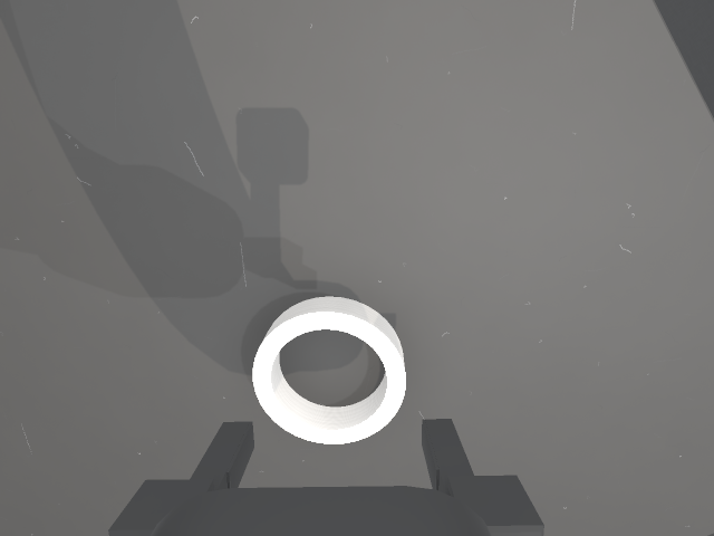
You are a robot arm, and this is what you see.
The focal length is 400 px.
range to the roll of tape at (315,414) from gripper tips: 138 mm
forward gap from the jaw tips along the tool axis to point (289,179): 110 mm
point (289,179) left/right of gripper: left
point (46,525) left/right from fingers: 263 mm left
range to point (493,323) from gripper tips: 153 mm
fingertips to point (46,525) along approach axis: 159 mm
